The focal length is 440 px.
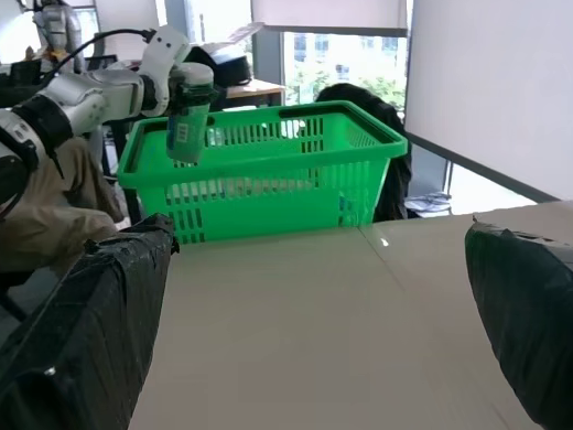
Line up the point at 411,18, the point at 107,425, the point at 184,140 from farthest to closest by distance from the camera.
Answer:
1. the point at 411,18
2. the point at 184,140
3. the point at 107,425

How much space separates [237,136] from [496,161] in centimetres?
62.1

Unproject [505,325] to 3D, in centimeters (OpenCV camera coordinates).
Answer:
(4.2, 2.1, 8.5)

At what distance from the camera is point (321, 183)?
624 millimetres

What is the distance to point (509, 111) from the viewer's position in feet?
3.17

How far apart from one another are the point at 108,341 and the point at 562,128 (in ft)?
3.21

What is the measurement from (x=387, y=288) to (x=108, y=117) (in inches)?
14.68

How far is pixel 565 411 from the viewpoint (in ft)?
0.23

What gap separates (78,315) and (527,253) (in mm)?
76

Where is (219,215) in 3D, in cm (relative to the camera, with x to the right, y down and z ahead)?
(-9.3, 0.1, 60.1)

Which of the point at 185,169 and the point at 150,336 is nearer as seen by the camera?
the point at 150,336

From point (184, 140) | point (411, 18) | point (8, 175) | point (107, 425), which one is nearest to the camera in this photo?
point (107, 425)

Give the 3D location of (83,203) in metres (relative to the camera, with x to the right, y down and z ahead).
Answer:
(-0.691, -0.039, 1.448)

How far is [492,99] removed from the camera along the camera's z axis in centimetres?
100.7

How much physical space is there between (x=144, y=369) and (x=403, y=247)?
54.7 centimetres

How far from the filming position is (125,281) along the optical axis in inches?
2.81

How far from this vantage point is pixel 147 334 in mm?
83

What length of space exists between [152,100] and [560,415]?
51.3 centimetres

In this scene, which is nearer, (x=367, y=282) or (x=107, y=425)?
(x=107, y=425)

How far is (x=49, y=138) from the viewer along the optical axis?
1.401 feet

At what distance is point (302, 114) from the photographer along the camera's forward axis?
0.84 m

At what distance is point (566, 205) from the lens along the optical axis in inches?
27.22

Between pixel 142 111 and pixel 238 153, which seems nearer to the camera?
pixel 142 111
